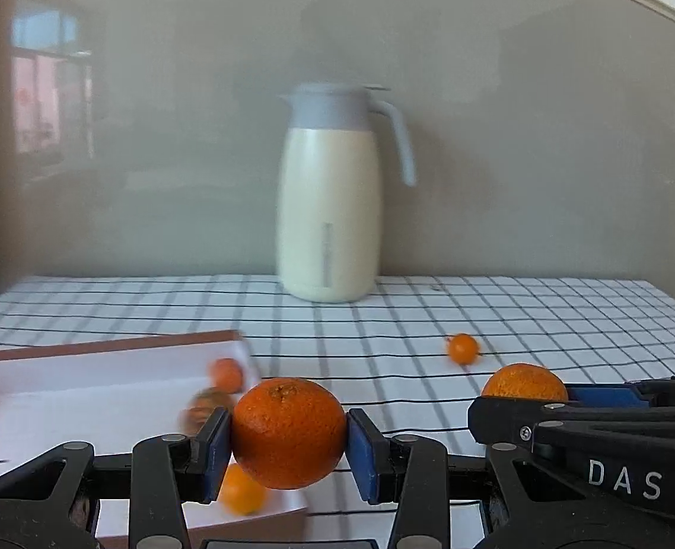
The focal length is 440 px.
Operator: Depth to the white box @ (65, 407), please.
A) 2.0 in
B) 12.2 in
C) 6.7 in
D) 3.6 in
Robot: B
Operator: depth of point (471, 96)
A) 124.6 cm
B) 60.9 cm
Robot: B
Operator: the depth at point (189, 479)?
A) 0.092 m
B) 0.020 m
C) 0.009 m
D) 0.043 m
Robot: A
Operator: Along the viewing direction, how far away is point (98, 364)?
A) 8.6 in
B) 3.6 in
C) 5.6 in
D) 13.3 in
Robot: D
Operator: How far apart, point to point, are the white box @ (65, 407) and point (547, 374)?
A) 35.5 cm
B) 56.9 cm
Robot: A
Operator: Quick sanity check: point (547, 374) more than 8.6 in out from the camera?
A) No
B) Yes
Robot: A
